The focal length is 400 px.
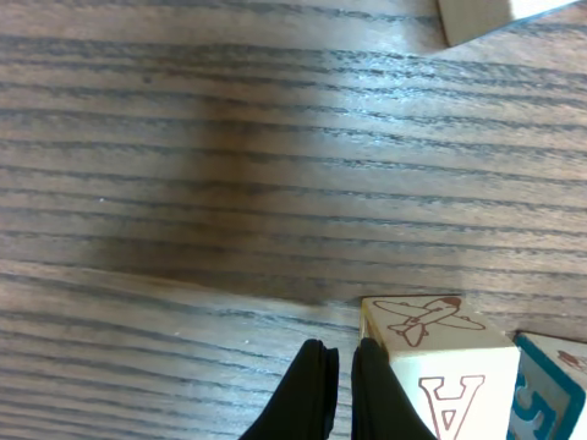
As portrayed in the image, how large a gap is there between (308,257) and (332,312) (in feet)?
0.059

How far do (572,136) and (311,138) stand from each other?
72mm

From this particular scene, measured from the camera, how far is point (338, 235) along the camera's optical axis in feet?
0.350

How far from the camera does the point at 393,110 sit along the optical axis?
0.099 meters

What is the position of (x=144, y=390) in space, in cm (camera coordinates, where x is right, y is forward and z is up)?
(-4.2, 11.6, -4.8)

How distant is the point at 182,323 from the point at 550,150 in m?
0.111

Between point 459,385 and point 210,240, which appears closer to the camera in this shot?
point 459,385

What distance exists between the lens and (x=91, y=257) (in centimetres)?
10.6

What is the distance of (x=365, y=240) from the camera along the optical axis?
0.351 ft

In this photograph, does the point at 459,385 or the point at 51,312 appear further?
the point at 51,312

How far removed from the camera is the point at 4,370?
11.3cm

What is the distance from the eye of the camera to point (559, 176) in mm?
104

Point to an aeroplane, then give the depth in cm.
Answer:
(439, 366), 8.2 cm

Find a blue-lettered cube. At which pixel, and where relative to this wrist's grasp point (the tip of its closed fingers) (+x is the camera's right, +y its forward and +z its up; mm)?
[585,397], offset (61, -8, -8)

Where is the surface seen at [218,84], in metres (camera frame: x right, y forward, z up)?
(-0.018, 0.097, 0.032)

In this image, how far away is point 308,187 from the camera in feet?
0.339

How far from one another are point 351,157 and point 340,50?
0.085ft

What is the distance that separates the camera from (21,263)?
0.106 meters
